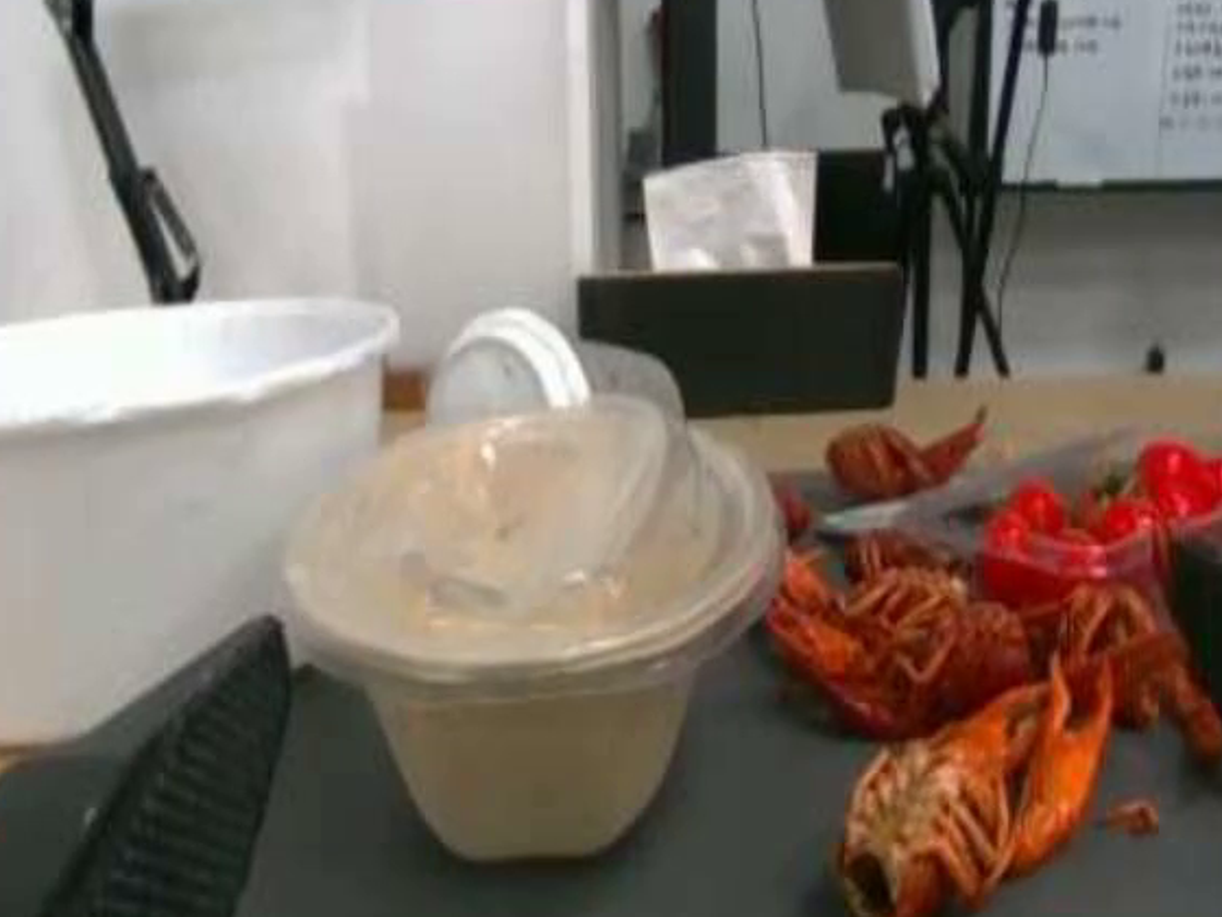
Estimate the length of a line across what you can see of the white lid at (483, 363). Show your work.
Physical size: about 6.6 cm
Endpoints: (434, 370), (575, 353)
Apparent size = sqrt((575 - 434)^2 + (370 - 353)^2) = 142 px
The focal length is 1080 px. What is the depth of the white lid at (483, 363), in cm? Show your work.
Depth = focal length * physical size / apparent size = 1080 * 6.6 / 142 = 50.2 cm
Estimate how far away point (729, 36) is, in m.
2.420
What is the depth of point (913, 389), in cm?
83.0
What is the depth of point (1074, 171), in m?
2.386
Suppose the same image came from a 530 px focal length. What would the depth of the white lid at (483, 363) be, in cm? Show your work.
Depth = focal length * physical size / apparent size = 530 * 6.6 / 142 = 24.6 cm
